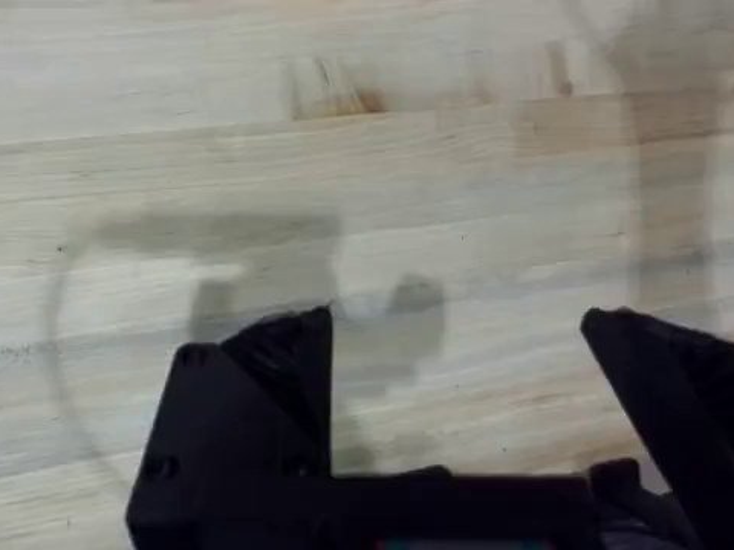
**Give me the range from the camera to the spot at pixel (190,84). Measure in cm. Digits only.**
39.9

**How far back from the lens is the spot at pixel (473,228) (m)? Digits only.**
0.461

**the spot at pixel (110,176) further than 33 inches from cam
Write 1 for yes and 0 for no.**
0

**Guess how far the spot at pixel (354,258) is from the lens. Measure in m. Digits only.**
0.436

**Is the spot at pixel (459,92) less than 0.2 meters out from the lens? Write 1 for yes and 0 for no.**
0

